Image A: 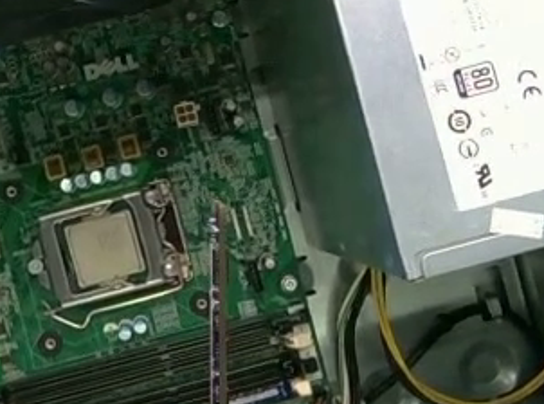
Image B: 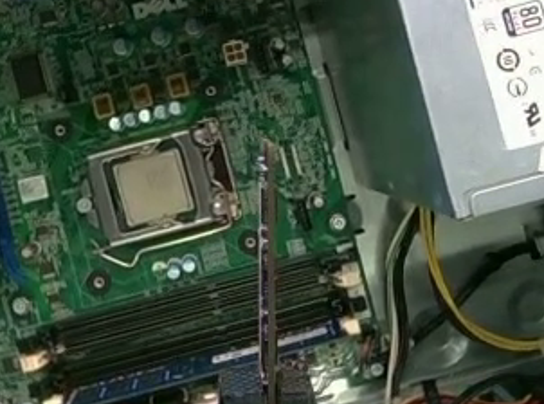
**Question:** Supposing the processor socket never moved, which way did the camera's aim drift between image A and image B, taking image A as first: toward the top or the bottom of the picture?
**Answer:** The bottom

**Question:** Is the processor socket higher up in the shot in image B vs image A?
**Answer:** Yes

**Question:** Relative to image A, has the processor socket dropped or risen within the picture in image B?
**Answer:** Risen

